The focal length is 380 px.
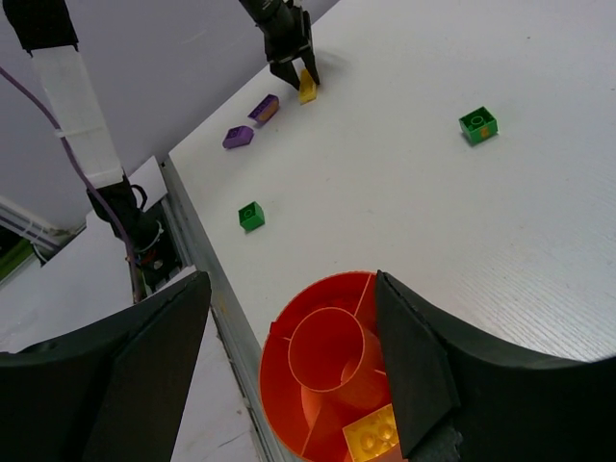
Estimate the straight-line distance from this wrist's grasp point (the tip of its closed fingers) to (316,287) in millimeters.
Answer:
191

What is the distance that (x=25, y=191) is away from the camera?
815mm

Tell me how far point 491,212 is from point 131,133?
779mm

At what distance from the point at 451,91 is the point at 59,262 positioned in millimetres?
867

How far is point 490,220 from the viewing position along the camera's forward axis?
391 mm

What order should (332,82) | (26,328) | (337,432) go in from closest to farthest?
(337,432) → (332,82) → (26,328)

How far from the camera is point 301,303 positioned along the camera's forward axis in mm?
342

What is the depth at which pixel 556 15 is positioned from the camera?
1.637 feet

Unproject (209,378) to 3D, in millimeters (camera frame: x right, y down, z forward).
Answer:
(-120, 172, 455)

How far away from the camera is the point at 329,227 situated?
1.634 feet

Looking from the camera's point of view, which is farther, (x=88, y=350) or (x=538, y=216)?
(x=538, y=216)

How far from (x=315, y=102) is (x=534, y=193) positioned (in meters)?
0.418

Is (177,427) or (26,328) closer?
(177,427)

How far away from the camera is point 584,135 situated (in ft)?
1.277

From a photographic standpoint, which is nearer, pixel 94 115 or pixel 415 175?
pixel 415 175

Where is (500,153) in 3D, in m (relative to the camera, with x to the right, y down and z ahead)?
(0.220, -0.095, 0.428)

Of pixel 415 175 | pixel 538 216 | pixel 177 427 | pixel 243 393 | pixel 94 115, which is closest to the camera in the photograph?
pixel 177 427

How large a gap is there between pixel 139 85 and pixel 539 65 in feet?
2.450

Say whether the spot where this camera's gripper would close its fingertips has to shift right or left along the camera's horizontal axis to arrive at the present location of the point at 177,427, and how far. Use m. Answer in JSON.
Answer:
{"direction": "left", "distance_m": 0.034}

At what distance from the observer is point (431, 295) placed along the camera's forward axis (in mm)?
379

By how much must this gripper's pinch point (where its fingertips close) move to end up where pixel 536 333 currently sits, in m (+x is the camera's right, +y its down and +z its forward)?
(0.199, 0.065, 0.166)

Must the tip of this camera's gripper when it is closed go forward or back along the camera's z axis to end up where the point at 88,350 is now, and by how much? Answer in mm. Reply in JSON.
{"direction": "back", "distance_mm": 80}

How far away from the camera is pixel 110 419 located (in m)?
0.074

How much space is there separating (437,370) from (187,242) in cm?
61.1

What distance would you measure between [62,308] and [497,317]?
2.489ft

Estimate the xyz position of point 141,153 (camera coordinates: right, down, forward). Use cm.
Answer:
(-39.5, -19.6, 88.5)

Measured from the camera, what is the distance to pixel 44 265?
875mm
